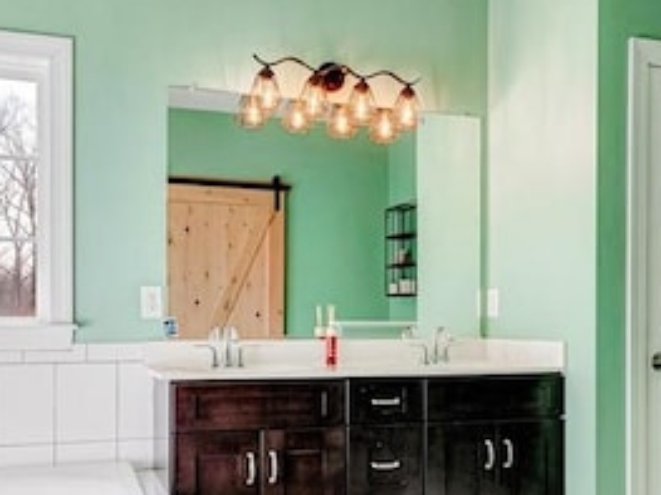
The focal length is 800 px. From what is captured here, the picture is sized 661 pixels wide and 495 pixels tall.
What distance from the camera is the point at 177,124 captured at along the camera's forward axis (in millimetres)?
3103

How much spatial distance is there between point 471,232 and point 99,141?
1597mm

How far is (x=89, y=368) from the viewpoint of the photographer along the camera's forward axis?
2.86 m

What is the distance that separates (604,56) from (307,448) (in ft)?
5.70

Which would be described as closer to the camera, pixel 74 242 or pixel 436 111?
pixel 74 242

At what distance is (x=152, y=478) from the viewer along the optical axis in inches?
104

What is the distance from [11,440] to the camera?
2.72 m

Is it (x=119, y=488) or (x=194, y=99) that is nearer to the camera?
(x=119, y=488)

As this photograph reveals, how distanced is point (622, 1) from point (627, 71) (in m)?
0.25

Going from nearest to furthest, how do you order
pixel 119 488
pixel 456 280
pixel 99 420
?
1. pixel 119 488
2. pixel 99 420
3. pixel 456 280

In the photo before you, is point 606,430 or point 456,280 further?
point 456,280

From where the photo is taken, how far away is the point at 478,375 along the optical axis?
2893 millimetres

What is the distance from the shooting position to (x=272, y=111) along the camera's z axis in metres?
3.23

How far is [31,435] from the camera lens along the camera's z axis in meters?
2.75

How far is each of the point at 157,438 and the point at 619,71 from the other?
2.11 meters

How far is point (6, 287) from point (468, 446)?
1.77 m

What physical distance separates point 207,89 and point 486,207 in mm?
1296

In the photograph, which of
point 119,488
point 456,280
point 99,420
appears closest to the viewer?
point 119,488

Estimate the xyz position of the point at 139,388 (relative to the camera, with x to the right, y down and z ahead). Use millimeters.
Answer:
(-714, 529, 2930)

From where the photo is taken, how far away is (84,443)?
9.23ft

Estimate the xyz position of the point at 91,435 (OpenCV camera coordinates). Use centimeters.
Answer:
(-87, 69, 283)

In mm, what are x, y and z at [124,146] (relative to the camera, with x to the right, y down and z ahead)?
(-769, -366, 3001)

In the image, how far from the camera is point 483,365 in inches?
121
